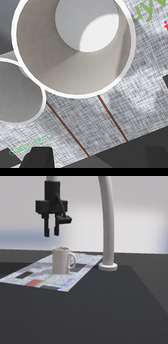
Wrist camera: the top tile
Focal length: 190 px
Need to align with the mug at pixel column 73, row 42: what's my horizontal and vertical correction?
left: 2.8 centimetres / up: 3.1 centimetres

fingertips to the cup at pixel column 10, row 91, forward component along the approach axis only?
12.2 centimetres

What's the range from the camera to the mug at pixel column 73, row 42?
22.3 centimetres

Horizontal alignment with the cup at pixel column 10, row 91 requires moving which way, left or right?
left

